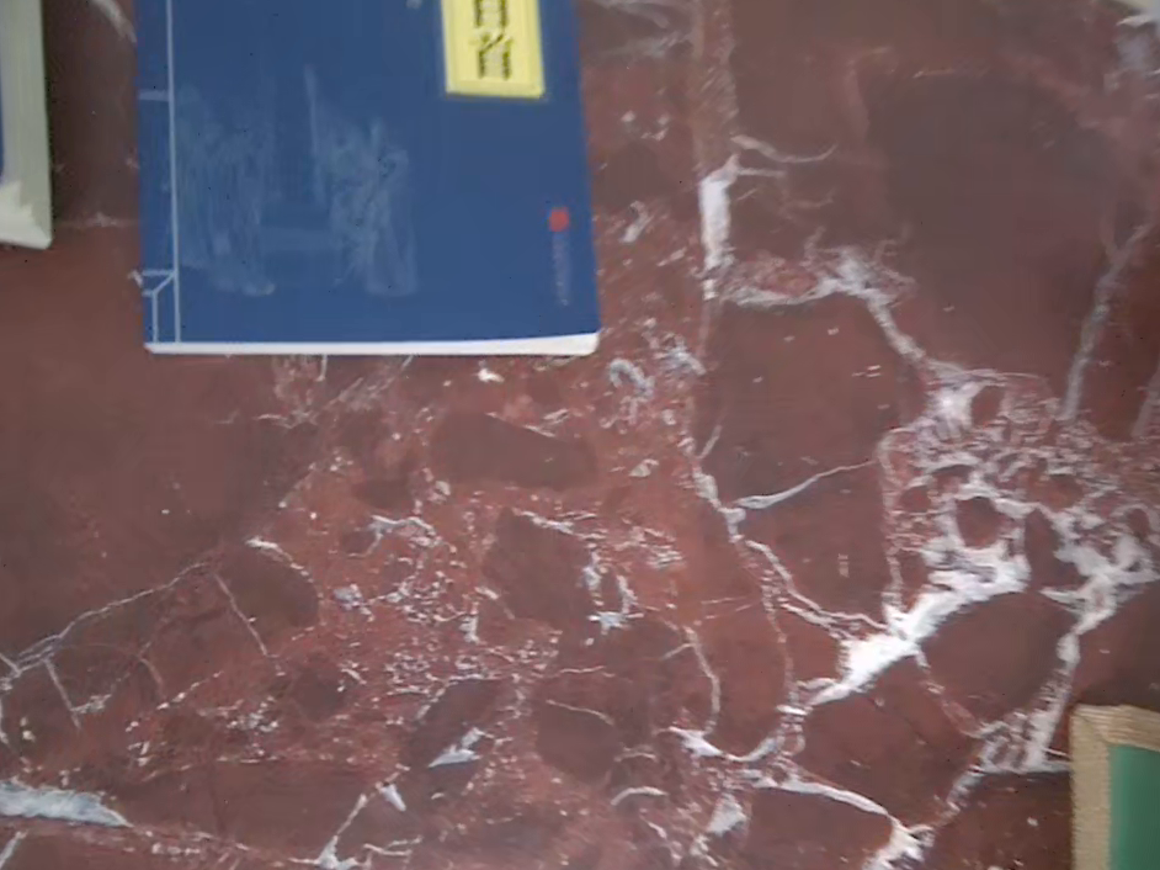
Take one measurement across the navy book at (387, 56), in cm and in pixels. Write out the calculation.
Real size ≈ 12.9 cm
Edge pixels: (140, 58), (578, 55)
Apparent size = √((578 − 140)² + (58 − 55)²) = 438 px
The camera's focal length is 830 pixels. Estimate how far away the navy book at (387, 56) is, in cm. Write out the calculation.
Distance from the camera = focal length × real size ÷ apparent size = 830 × 12.9 ÷ 438 = 24.4 cm
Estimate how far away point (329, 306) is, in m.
0.25
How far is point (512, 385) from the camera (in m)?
0.28
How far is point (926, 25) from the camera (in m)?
0.35
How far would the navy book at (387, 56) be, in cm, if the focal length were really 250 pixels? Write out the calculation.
Distance from the camera = focal length × real size ÷ apparent size = 250 × 12.9 ÷ 438 = 7.4 cm
